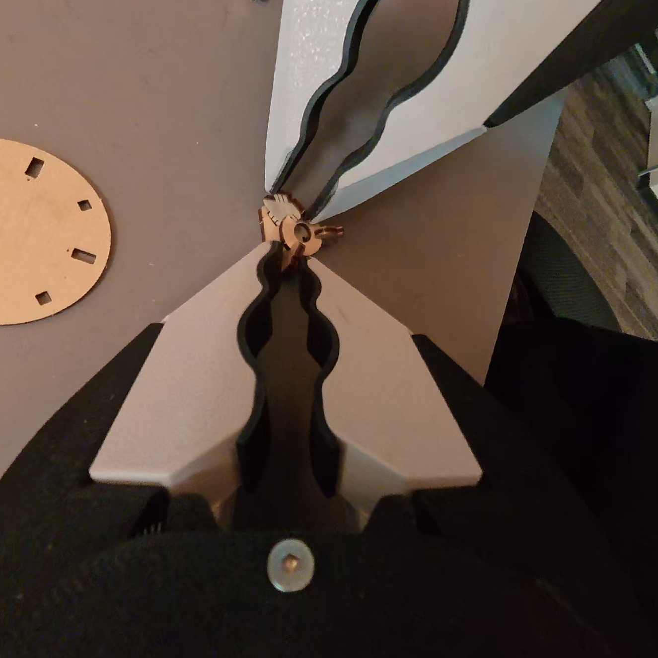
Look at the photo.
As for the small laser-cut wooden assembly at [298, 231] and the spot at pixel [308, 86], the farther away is the small laser-cut wooden assembly at [298, 231].
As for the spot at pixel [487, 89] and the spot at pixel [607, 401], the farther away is the spot at pixel [607, 401].
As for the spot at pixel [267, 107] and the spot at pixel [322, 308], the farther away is the spot at pixel [267, 107].
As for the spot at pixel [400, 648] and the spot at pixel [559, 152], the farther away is the spot at pixel [559, 152].
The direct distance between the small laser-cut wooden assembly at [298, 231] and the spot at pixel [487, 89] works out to 74 millimetres.
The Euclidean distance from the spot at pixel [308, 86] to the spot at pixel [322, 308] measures 64 millimetres.
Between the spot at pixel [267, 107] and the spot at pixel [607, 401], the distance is 205 millimetres.
